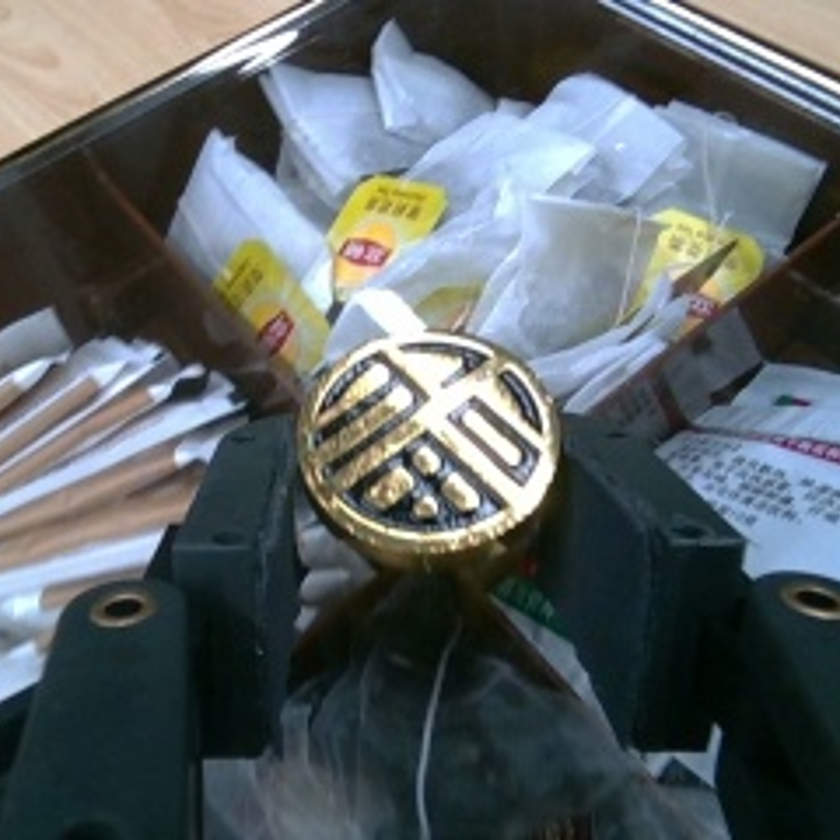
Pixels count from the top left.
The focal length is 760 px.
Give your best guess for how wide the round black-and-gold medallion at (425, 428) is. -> around 3.0 cm
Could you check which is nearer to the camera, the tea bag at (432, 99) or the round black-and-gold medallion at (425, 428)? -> the round black-and-gold medallion
